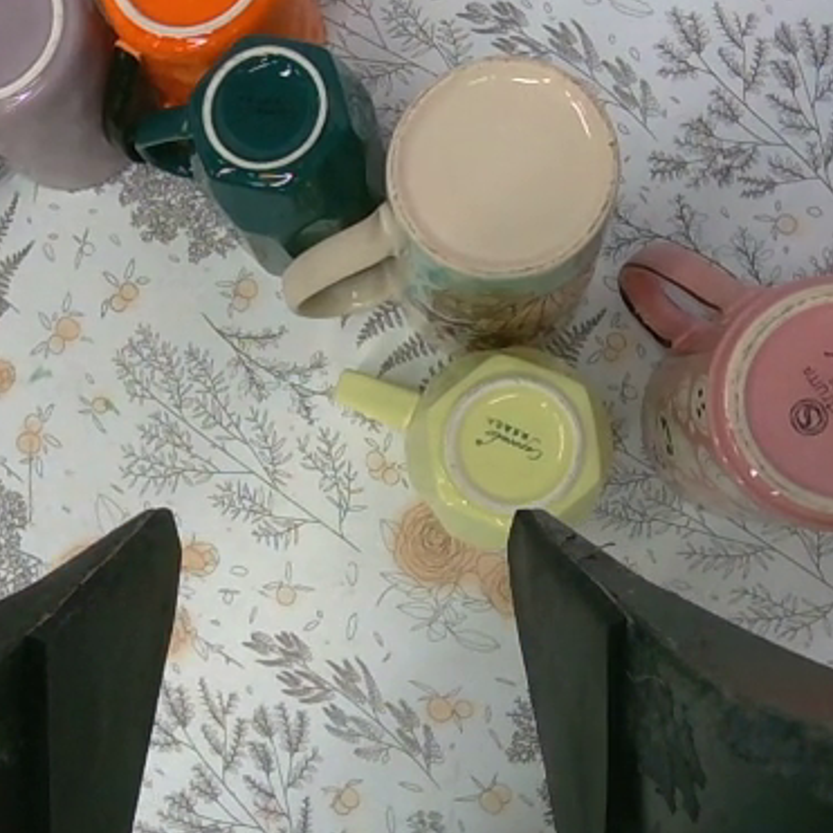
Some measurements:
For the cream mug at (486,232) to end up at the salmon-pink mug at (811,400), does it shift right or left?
Right
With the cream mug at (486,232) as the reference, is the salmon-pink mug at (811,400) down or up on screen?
Down
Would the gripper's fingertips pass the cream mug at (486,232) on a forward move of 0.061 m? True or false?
False
